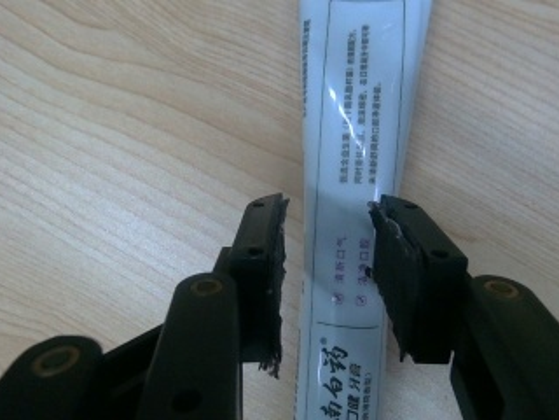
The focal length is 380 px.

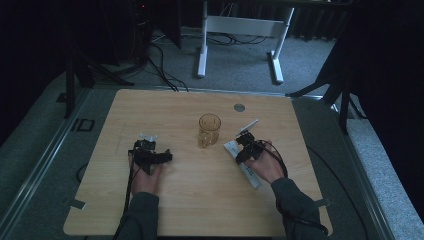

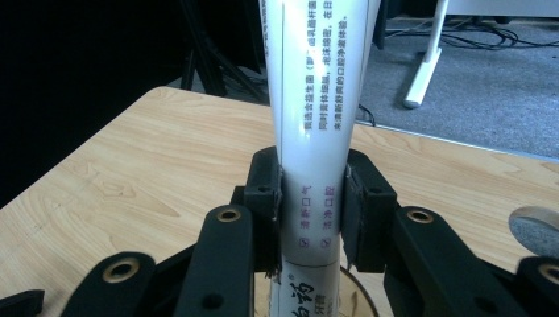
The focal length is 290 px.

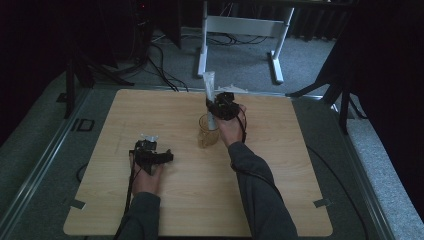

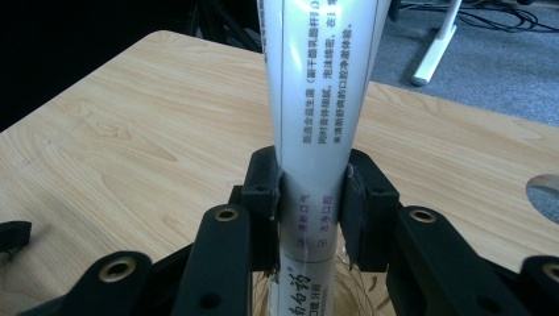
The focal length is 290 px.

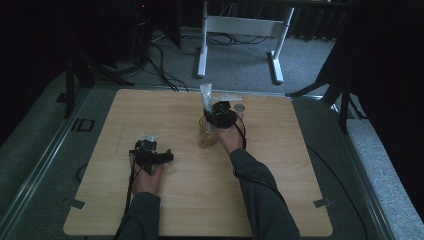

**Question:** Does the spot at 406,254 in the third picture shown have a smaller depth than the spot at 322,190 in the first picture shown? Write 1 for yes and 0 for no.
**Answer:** 1

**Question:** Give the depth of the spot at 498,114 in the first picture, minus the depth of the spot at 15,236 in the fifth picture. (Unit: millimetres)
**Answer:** -105 mm

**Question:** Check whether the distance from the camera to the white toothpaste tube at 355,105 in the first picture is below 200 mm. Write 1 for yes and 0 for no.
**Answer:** 1

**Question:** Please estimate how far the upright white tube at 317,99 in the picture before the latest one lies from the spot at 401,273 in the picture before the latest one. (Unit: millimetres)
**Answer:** ~49 mm

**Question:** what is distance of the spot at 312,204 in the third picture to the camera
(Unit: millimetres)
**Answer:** ~88 mm

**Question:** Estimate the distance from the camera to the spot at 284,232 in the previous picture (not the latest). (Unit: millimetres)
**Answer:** ~94 mm

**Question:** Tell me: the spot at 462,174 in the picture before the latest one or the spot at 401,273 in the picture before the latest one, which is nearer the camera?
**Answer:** The spot at 401,273 in the picture before the latest one

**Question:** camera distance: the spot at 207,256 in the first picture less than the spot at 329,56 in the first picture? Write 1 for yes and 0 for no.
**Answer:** 0

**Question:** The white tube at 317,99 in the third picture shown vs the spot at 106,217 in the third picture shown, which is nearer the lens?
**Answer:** The white tube at 317,99 in the third picture shown

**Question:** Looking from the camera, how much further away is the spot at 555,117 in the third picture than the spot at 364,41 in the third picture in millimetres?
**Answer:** ~999 mm

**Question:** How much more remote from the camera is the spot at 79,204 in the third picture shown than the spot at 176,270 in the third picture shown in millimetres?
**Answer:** ~278 mm

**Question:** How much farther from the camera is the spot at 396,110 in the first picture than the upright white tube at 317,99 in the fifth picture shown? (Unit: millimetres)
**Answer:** 40 mm

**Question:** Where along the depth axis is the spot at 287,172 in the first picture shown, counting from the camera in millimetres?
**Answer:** ~140 mm

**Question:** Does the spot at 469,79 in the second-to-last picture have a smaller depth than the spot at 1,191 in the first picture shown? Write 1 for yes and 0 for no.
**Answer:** 0

